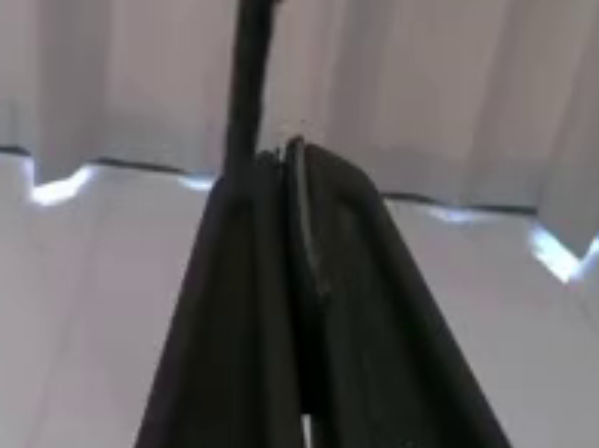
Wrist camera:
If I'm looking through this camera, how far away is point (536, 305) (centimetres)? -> Somewhere near 146.1 centimetres.
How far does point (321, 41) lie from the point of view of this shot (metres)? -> The depth is 1.410 metres.
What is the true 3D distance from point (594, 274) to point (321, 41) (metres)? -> The distance is about 0.550 metres.
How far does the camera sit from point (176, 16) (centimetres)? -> Looks like 145.3 centimetres.
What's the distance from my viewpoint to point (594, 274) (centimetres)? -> The camera is 155.2 centimetres from point (594, 274).
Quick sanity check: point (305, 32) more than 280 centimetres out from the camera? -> No.
